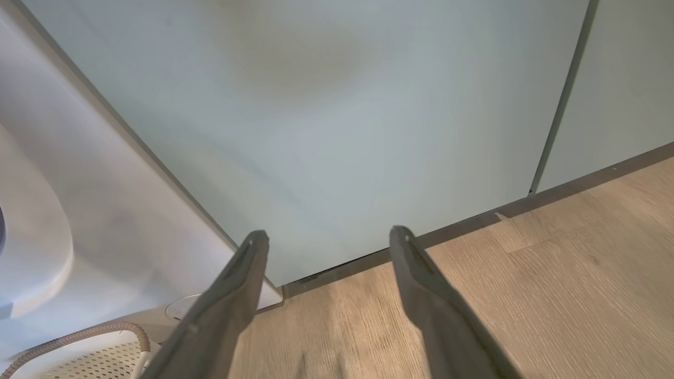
Operator: Distance of the washing machine near (33, 194) from the lens?
Robot: about 260 millimetres
Operator: Distance of the pale cabinet door near (336, 133) from the lens?
Robot: about 287 millimetres
Operator: Distance of the surface at (533, 245) from the lens?
Robot: about 492 millimetres
Operator: Distance of the surface at (132, 327) from the lens?
Robot: about 387 millimetres
Operator: Distance of the surface at (342, 48) from the lens?
Robot: about 235 millimetres
Operator: Distance of the surface at (609, 192) from the lens?
Robot: about 518 millimetres
Operator: Between the surface at (161, 285) and the surface at (532, 200), which is nearer the lens?
Robot: the surface at (161, 285)
